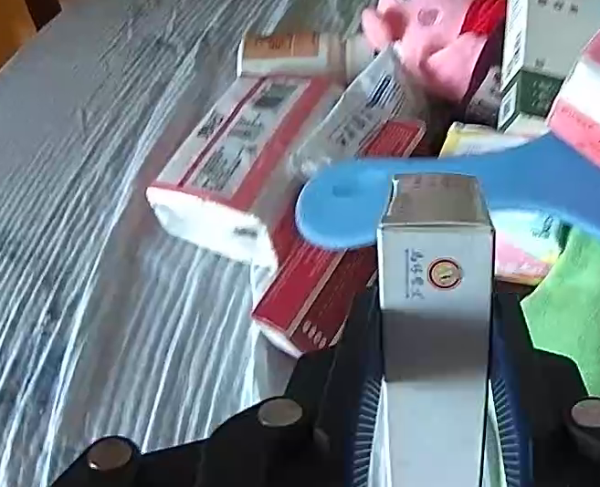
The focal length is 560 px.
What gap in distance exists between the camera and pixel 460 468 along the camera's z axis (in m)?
0.123

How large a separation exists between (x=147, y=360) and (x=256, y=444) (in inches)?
9.59

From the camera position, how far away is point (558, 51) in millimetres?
255

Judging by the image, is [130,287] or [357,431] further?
[130,287]

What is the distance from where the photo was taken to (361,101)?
0.328 m

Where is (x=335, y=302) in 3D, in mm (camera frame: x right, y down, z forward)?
(17, 28, 269)

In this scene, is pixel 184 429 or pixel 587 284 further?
pixel 184 429

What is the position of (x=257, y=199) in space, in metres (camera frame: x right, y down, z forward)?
(-0.023, -0.023, 0.297)

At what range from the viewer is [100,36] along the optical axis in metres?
0.519

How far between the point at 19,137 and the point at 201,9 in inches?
8.54

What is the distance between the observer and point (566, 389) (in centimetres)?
8.5

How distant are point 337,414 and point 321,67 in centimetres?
31.5

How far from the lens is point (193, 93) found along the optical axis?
17.05 inches

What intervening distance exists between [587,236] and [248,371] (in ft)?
0.593

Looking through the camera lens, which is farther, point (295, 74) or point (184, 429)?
point (295, 74)

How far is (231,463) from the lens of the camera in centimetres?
7.5

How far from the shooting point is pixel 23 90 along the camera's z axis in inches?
19.08

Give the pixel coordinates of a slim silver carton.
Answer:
(435, 369)
